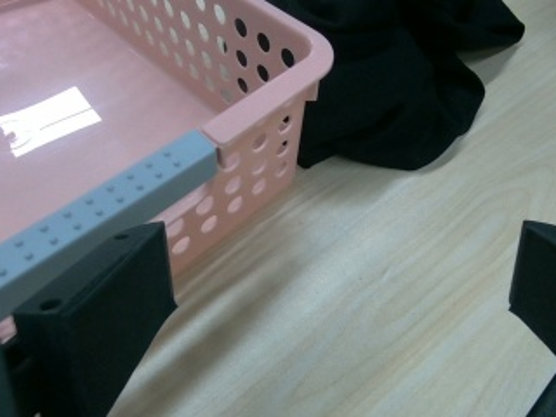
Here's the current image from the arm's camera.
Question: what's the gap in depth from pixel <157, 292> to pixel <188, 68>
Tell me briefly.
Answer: It's 140 millimetres farther away.

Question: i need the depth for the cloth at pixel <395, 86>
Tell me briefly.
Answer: 182 millimetres.

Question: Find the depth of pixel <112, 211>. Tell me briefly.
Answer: 98 millimetres.

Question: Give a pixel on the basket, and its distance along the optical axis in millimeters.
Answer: <256, 105>, 123 millimetres

